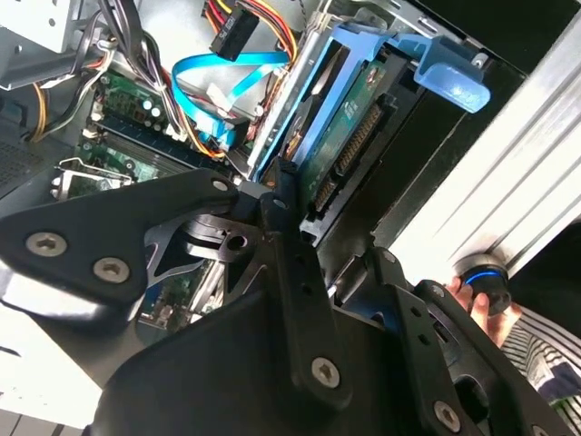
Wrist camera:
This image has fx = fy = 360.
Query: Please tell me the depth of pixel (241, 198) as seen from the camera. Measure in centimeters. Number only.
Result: 11.4
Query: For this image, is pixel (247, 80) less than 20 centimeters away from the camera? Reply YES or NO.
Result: NO
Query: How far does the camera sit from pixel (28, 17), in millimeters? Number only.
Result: 176
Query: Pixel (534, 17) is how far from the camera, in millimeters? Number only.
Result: 167
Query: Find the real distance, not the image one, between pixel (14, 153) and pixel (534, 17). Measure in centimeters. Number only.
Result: 39.6
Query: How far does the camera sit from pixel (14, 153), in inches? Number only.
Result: 12.6
